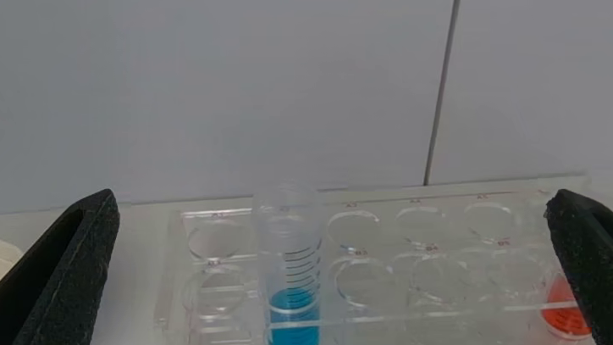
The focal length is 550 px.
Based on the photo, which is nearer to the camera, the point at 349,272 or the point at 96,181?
the point at 349,272

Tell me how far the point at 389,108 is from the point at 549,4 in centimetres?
11.6

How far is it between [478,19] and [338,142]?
0.403 ft

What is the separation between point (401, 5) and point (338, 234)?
145mm

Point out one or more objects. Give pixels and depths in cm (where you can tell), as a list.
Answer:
- blue tube (291, 292): 25.1 cm
- orange-red tube (566, 314)

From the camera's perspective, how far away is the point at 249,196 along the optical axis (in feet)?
1.409

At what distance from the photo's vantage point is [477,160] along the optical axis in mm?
429

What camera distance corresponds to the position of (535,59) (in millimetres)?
378

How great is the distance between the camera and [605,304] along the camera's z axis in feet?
0.319

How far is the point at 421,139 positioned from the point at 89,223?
332 millimetres

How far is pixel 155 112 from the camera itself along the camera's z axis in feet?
1.223

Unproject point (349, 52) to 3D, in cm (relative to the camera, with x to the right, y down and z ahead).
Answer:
(2.7, -7.6, 36.0)

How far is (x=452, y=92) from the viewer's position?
15.22 inches

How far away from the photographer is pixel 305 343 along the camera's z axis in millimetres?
271

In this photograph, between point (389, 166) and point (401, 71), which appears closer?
point (401, 71)

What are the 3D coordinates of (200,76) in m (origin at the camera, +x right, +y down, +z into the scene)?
(-0.069, -0.062, 0.360)

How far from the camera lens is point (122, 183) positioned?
0.408 metres
